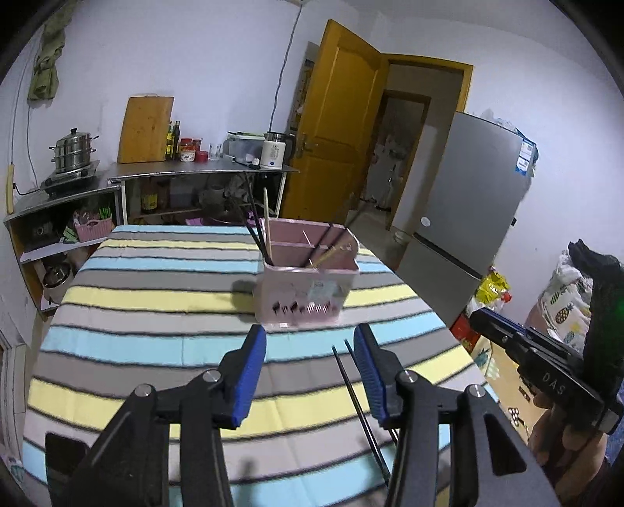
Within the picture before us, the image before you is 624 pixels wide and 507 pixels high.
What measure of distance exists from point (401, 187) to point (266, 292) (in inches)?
124.84

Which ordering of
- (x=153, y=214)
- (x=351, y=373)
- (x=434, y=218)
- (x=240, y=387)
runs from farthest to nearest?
(x=153, y=214) → (x=434, y=218) → (x=351, y=373) → (x=240, y=387)

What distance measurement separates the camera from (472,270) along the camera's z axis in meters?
1.05

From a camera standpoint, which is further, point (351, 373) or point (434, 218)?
point (434, 218)

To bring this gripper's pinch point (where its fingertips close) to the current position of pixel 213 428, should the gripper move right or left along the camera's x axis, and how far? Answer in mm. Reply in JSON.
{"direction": "left", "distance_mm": 28}

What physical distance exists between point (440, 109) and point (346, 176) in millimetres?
1753

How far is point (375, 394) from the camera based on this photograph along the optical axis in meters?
0.08

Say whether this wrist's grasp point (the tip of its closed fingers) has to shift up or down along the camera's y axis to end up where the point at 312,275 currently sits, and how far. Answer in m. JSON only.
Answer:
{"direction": "up", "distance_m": 0.024}

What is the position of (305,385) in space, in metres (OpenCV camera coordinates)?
(-0.004, 0.154, 0.290)

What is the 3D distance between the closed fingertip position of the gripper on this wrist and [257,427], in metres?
0.18

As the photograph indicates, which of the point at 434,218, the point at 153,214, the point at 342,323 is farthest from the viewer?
the point at 153,214

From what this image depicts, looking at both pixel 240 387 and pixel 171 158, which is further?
pixel 171 158

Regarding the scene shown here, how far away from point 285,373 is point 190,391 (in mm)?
253

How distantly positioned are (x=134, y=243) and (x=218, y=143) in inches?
51.90

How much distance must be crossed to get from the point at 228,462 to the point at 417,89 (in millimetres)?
3678

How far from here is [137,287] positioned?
34.7 cm

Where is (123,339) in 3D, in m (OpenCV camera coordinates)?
(-0.265, 0.102, 0.257)

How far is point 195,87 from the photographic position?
1.11 meters

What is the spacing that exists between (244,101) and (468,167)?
1522mm

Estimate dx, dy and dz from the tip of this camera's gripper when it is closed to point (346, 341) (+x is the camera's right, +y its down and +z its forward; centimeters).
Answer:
(6.1, 8.4, 24.1)

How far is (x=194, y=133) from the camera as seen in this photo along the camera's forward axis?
1.31 meters

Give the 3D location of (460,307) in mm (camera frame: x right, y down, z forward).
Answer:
(854, 220, 1141)

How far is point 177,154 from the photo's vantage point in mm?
1263

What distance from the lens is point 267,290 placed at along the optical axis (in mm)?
337

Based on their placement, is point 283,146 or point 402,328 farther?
point 283,146

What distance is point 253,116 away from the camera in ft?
4.95

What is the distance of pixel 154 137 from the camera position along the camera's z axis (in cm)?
109.3
